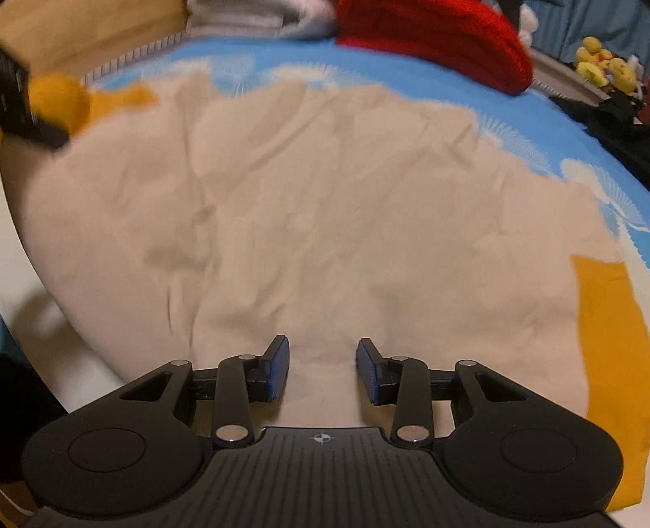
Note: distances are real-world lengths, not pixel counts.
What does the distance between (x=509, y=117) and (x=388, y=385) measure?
26.91 inches

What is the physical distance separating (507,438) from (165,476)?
0.069 m

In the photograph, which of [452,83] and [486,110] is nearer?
[486,110]

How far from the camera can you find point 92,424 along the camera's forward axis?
47mm

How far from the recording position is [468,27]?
0.547m

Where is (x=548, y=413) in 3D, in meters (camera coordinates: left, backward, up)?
(-0.055, -0.053, -0.036)

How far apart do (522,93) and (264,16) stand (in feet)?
2.714

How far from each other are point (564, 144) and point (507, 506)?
77.6 cm

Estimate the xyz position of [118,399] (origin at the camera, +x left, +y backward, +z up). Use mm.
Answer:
(52, -59, -34)

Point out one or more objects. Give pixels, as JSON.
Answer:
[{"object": "garment", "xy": [326, 210]}]

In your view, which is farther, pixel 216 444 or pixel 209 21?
pixel 209 21

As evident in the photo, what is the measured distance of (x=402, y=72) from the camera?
23.95 inches

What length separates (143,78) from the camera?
547 mm

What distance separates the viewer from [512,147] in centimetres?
43.4

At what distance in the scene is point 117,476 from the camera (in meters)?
0.036

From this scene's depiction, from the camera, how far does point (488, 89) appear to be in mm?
637

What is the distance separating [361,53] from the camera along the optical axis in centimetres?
68.8

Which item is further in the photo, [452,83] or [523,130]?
[452,83]
